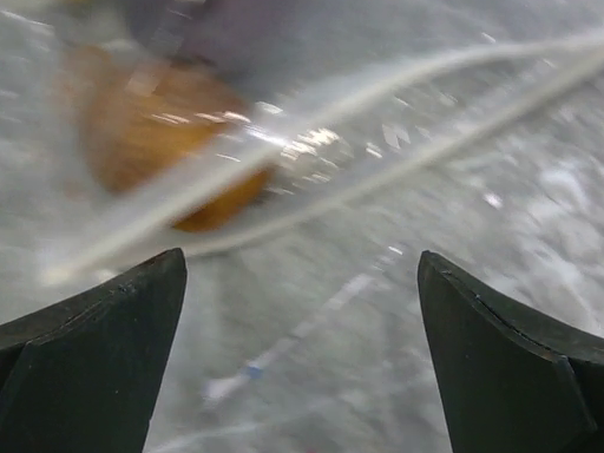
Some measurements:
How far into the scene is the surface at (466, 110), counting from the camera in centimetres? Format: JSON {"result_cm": 20.2}
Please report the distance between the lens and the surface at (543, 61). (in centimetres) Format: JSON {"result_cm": 20.7}
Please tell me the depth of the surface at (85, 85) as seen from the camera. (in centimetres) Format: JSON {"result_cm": 19.2}
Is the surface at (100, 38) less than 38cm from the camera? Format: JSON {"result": true}
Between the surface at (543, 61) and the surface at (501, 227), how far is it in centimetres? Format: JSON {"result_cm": 8.1}
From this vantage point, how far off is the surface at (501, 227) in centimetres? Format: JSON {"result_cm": 19.9}
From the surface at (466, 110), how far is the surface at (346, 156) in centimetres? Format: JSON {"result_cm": 5.9}
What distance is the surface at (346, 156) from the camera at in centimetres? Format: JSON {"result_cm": 19.7}
